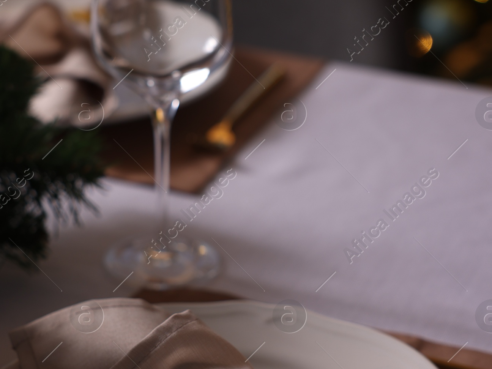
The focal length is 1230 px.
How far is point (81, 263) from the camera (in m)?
0.732
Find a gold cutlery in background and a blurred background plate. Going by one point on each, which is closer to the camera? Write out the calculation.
Gold cutlery in background: pixel (237, 111), depth ≈ 88.0 cm
Blurred background plate: pixel (17, 9), depth ≈ 99.0 cm
Depths: 88.0 < 99.0
Closer: gold cutlery in background
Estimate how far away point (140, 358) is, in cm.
57.6
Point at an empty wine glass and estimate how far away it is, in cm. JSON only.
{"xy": [161, 40], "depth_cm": 69.6}
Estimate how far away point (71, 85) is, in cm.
84.8
